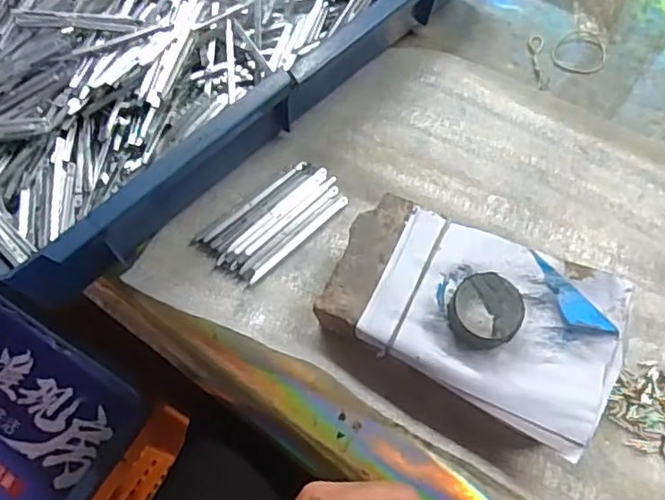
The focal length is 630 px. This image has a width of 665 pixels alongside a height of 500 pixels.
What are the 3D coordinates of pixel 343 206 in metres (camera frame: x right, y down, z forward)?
(0.007, -0.031, 0.440)

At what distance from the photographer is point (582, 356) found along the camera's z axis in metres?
0.36

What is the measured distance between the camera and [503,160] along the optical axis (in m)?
0.44

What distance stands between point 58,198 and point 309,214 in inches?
6.63

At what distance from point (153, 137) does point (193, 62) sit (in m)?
0.06

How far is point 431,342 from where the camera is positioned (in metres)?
0.36

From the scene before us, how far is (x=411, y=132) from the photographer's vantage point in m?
0.45

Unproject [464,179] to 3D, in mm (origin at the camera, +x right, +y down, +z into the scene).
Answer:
(90, -49, 436)

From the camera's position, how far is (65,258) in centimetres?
34.6

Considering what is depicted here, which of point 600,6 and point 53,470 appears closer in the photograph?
point 600,6

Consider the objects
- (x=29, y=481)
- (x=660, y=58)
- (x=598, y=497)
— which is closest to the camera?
(x=598, y=497)

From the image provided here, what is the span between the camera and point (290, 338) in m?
0.39

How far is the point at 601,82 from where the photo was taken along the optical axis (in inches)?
18.85

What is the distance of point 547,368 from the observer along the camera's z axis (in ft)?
1.17

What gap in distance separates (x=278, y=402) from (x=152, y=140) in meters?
0.19

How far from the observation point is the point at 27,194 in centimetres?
41.7

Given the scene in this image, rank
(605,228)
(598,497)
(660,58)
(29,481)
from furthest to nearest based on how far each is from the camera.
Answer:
(29,481) > (660,58) > (605,228) > (598,497)

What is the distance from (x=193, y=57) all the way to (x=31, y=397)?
410 mm

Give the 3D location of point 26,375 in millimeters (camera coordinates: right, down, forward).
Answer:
(-317, 128, 655)

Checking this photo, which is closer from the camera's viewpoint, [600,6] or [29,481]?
[600,6]

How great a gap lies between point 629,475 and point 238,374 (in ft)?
0.79

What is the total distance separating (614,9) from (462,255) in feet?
0.86

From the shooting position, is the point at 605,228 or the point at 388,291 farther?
the point at 605,228
